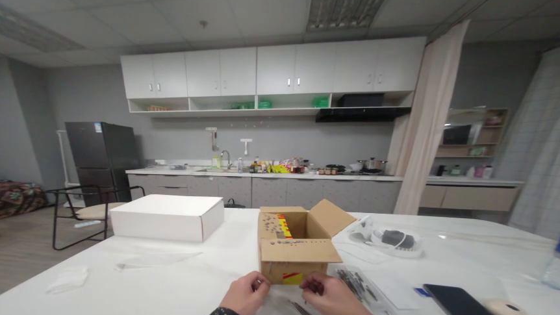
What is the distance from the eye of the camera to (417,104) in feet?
7.70

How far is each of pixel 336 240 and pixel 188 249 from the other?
0.51 m

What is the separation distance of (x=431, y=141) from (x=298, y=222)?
2087mm

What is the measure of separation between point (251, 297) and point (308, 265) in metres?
0.15

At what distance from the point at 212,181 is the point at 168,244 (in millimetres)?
1829

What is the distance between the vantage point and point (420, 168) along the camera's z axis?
2194mm

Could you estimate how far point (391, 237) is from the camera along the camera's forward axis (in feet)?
2.04

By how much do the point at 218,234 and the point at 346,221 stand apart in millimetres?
485

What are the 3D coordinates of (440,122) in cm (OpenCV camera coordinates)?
(139.0, -38.0, 207.5)

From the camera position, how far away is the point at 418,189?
222.7cm

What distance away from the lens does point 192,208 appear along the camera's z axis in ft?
2.15

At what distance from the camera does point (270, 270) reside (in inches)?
15.14

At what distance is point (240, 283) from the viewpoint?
33.7 centimetres

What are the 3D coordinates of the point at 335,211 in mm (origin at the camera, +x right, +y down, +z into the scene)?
(133, 174, 484)

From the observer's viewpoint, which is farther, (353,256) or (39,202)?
(39,202)

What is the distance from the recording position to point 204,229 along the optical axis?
2.065 feet

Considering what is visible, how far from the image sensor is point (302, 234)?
0.62 metres

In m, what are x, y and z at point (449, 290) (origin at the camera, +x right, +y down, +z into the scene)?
(0.384, 0.401, 0.438)

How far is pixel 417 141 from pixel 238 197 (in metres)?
2.05
